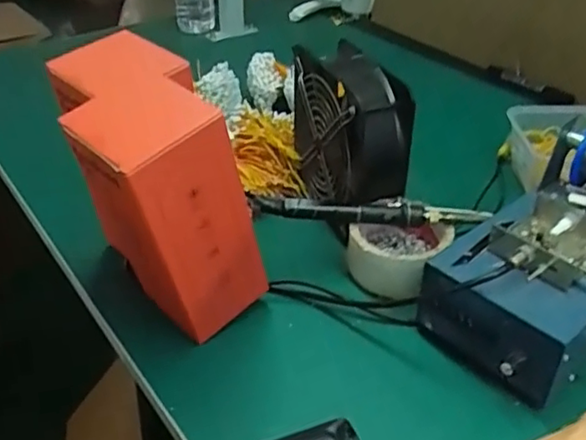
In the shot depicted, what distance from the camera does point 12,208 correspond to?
4.059 ft

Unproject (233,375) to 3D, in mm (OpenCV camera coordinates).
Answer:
(-49, 127, 504)

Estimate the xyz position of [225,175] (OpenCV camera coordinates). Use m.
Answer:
(-0.045, -0.029, 0.405)

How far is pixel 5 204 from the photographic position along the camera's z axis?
4.025 feet

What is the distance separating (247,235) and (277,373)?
0.124 m

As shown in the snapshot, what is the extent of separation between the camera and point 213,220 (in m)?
0.424

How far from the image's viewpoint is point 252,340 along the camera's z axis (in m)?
0.502

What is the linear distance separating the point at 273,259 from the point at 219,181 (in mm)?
200

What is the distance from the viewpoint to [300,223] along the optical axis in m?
0.587

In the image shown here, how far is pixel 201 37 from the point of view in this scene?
1049 mm

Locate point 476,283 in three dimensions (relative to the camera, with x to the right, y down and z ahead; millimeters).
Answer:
(125, 44, 419)

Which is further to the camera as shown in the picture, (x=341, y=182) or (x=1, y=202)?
(x=1, y=202)

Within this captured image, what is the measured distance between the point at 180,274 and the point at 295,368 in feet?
0.434

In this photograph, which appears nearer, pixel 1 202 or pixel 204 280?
pixel 204 280

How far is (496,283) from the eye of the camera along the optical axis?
0.424m

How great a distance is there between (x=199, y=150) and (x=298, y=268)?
23.3 cm

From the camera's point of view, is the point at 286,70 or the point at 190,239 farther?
the point at 286,70

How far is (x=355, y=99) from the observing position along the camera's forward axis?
50.4 centimetres

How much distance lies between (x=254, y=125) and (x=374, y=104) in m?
0.200

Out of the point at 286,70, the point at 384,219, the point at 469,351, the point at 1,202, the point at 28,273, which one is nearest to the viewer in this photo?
the point at 469,351

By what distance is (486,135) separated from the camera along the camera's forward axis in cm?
72.3

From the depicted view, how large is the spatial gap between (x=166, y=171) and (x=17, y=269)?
1.158 m

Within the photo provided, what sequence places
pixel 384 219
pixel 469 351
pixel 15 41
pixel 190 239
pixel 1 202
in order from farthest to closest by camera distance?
pixel 15 41 > pixel 1 202 > pixel 384 219 > pixel 469 351 > pixel 190 239
